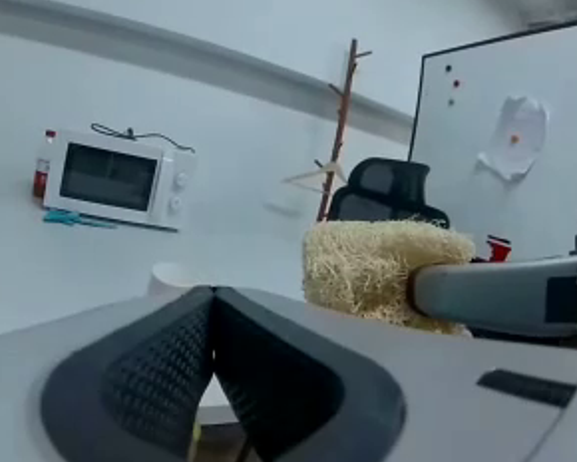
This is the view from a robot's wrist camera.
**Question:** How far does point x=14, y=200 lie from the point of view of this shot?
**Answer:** 65.8 centimetres

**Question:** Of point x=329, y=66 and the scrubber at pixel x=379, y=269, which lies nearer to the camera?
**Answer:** the scrubber at pixel x=379, y=269

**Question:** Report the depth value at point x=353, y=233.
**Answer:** 16.2 centimetres

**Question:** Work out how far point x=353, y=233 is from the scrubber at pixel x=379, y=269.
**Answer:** 2.2 centimetres

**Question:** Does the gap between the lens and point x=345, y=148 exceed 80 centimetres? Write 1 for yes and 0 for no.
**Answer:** 1

